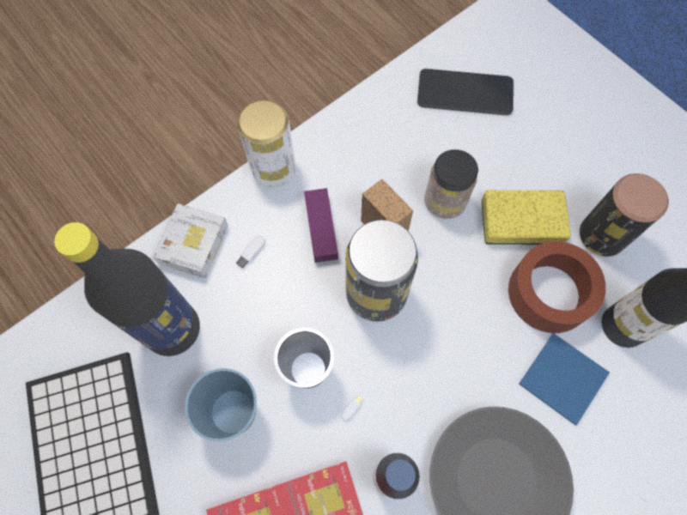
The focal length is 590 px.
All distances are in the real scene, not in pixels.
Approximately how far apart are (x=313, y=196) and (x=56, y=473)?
0.471 m

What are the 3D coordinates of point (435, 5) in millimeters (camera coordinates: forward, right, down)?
(1878, 293, -800)

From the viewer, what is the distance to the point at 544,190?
2.690 feet

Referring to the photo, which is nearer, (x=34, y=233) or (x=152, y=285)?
(x=152, y=285)

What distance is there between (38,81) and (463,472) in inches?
67.05

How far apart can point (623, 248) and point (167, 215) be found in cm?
119.7

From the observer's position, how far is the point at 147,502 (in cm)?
69.2

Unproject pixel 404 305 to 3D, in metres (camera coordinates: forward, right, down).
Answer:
(0.791, 0.082, 0.065)

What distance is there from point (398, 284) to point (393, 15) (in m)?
1.447

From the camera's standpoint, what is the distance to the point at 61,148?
1697 mm

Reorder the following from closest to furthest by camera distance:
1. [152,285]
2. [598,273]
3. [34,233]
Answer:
[152,285]
[598,273]
[34,233]

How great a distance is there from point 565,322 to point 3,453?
2.332ft

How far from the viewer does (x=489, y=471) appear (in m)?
0.711

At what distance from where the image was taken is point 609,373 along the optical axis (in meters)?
0.756

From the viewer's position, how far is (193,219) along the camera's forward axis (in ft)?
2.652

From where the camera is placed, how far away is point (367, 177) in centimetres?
86.2

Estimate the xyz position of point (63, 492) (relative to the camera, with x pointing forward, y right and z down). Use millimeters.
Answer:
(694, -328, 275)

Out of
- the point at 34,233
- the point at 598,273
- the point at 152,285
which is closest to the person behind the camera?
the point at 152,285

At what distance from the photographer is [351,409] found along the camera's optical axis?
735 millimetres

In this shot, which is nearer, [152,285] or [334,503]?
[152,285]

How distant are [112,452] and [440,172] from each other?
0.531m

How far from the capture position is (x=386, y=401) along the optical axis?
0.745 meters

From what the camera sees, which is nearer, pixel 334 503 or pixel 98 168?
pixel 334 503
